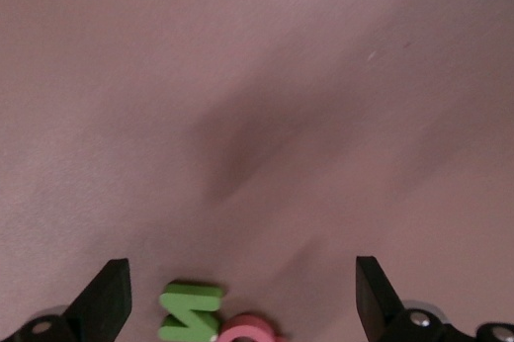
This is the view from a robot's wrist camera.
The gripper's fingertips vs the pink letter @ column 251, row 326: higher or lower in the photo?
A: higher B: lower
A
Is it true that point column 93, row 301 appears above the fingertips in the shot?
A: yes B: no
B
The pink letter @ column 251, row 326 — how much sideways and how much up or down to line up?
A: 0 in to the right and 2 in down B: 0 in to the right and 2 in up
A
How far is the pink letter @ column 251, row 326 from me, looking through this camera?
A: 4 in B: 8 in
B
